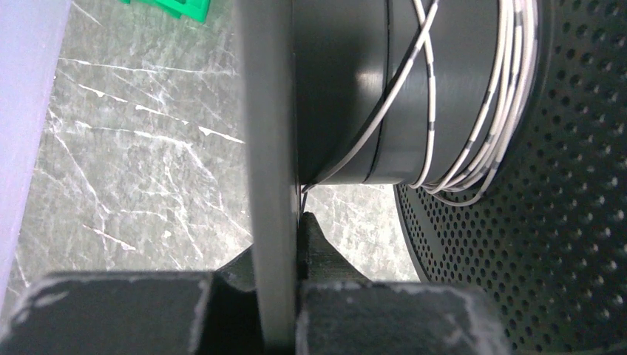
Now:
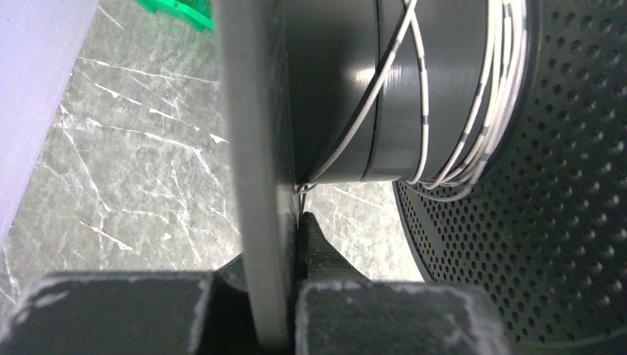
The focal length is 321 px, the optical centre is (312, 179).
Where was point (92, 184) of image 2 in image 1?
[89, 187]
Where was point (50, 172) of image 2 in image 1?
[48, 178]
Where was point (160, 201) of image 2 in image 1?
[156, 199]
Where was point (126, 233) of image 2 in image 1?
[127, 233]
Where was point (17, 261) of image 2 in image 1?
[29, 267]
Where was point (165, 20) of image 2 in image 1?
[141, 9]
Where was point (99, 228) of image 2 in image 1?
[101, 230]
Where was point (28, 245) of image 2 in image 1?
[37, 251]
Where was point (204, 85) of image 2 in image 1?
[187, 75]
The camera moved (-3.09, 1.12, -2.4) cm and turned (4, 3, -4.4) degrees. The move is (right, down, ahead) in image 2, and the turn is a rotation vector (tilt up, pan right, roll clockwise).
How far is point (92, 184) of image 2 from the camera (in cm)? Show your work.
In image 1: (89, 187)
Lens distortion: small
With the camera's turn undone = (89, 187) rotated by (-4, -3, 4.4) degrees = (62, 192)
Shift in x = 62 - 92 = -30 px
Pixels from centre = 62 - 312 = -250 px
Depth = (focal length * move right - pixels from centre * move ahead) / shift = (321 * (-3.09) - (-250) * (-2.4)) / (-30) = (-991.89 - 600) / (-30) = -1591.89 / (-30) = 53.1 cm
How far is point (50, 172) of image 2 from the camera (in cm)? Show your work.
In image 1: (48, 178)
Lens distortion: small
With the camera's turn undone = (48, 178) rotated by (-4, -3, 4.4) degrees = (19, 179)
Shift in x = 19 - 50 = -31 px
Pixels from centre = 19 - 312 = -293 px
Depth = (focal length * move right - pixels from centre * move ahead) / shift = (321 * (-3.09) - (-293) * (-2.4)) / (-31) = (-991.89 - 703.2) / (-31) = -1695.09 / (-31) = 54.7 cm
